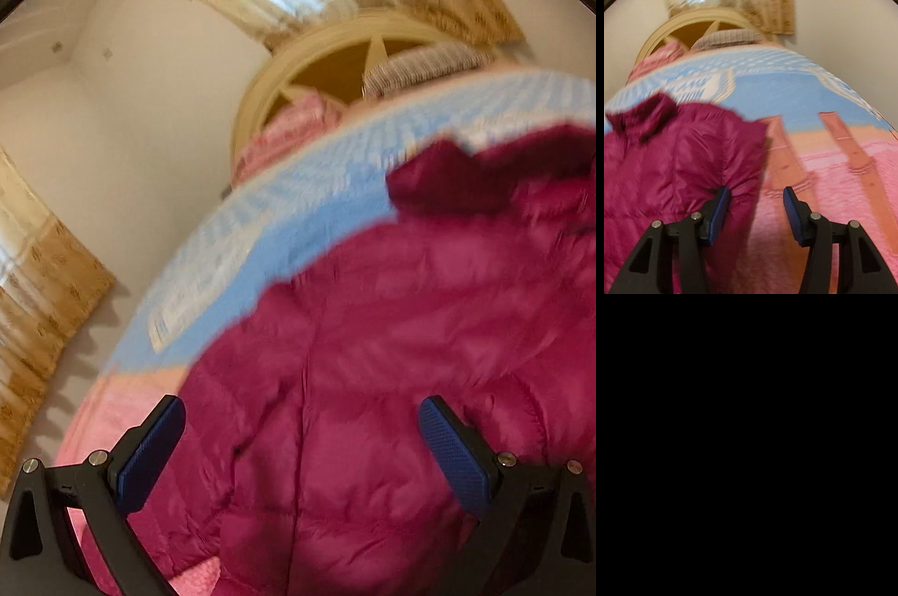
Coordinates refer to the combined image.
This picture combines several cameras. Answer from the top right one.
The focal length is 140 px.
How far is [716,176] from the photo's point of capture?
11.5 centimetres

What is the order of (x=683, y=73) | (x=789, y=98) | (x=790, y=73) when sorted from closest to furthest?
(x=789, y=98), (x=790, y=73), (x=683, y=73)

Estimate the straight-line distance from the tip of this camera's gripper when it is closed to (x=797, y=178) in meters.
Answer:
0.052

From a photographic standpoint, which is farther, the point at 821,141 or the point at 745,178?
the point at 821,141

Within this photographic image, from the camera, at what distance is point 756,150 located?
0.421 ft

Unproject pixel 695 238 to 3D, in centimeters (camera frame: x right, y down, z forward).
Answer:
(-2.7, 4.4, 5.2)

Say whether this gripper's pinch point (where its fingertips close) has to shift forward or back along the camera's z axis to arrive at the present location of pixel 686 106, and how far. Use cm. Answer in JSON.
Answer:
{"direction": "forward", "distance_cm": 6.6}

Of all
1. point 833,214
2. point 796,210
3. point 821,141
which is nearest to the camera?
point 796,210

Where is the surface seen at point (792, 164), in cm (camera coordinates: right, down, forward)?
(4.9, 2.1, 15.8)

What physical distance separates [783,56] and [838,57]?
1043 millimetres

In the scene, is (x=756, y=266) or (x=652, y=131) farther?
(x=652, y=131)

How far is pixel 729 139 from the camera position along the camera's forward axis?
0.134 metres

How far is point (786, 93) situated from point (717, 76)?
0.758 ft

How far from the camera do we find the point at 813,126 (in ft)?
0.661

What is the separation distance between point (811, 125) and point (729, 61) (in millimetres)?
494

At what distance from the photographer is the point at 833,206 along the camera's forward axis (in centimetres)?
11.7

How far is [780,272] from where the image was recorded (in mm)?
76

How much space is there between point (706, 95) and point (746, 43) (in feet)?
3.428

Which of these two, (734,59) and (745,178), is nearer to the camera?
(745,178)

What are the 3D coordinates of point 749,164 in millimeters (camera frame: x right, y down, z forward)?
(-1, 16, 120)

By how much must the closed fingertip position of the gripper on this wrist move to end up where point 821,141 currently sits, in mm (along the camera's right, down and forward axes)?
(96, -52, 52)

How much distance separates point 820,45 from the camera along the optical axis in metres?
1.139

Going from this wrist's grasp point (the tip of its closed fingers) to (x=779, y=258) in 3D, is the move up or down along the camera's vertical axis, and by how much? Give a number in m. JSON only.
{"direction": "down", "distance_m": 0.049}

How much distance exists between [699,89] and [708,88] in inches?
1.21

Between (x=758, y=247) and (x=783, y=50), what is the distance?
946 mm

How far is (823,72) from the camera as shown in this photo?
409mm

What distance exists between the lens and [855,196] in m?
0.120
